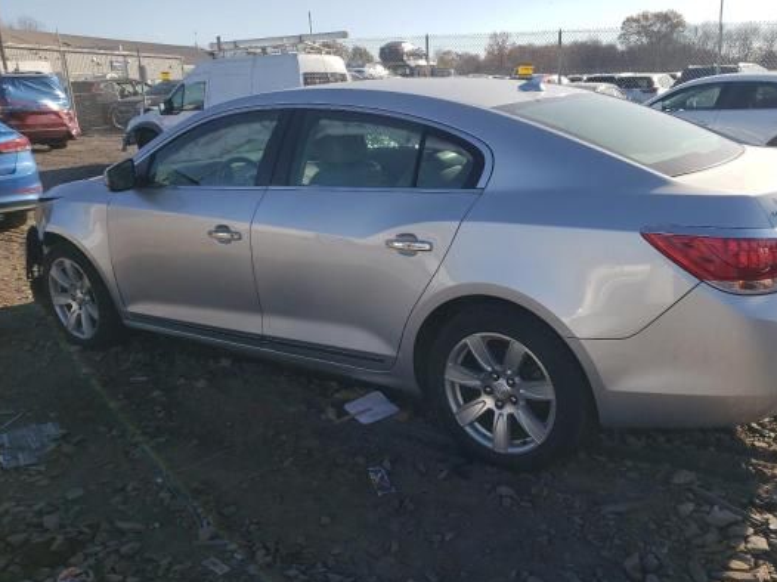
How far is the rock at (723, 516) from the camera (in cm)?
277.3
